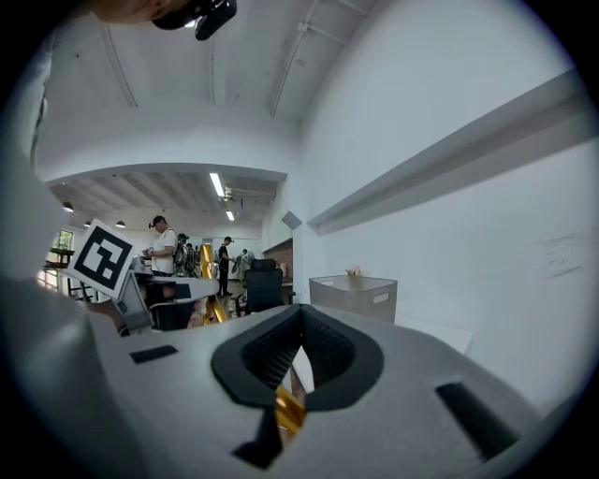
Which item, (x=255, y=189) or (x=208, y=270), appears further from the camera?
(x=255, y=189)

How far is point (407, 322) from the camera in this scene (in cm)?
55.1

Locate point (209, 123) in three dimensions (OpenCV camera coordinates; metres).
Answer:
(-1.203, -1.486, 1.376)

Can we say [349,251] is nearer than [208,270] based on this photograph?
No

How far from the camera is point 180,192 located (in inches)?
157.25

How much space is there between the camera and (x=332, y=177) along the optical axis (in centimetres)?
103.8

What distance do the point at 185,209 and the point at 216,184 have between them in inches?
122.36

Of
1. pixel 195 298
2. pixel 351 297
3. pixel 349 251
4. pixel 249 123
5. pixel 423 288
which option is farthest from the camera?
pixel 249 123

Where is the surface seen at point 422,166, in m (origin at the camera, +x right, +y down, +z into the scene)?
(0.556, -0.321, 0.484)

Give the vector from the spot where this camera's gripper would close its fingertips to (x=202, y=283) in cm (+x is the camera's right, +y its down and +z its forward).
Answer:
(-12.1, 0.8, 5.2)

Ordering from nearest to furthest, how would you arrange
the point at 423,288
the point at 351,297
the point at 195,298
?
1. the point at 195,298
2. the point at 351,297
3. the point at 423,288

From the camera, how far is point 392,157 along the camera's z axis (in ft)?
1.75

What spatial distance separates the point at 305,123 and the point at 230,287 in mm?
4717

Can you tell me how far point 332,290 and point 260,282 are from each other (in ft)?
4.75

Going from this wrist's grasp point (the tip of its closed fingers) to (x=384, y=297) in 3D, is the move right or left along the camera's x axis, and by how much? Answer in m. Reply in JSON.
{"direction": "right", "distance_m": 0.291}

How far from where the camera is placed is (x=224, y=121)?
1451 millimetres

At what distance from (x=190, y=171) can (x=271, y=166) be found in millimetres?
1062

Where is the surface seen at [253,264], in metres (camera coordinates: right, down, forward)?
(-0.635, 0.375, 1.828)

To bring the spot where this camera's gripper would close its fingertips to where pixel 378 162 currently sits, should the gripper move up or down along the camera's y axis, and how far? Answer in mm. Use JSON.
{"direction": "up", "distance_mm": 429}

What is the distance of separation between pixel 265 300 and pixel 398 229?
158.9cm

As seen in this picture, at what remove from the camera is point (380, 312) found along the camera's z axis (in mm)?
407

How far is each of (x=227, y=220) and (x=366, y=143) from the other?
18.626 ft

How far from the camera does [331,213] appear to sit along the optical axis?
121.4cm

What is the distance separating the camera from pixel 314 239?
1523 millimetres

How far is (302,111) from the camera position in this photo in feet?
5.45

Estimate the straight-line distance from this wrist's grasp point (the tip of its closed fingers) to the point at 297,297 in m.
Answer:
1.61

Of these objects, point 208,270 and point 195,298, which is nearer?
point 195,298
